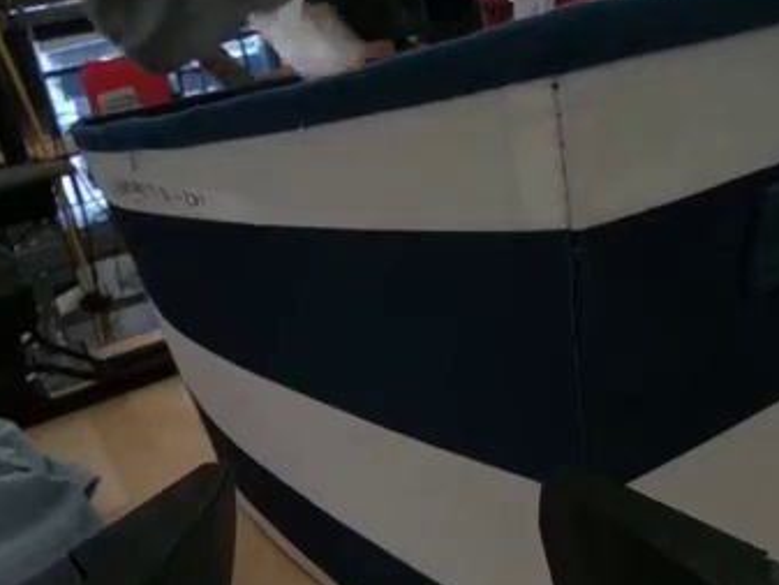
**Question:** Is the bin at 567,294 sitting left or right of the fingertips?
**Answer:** right

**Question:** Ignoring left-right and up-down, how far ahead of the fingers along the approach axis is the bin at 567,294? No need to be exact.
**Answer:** 2 in

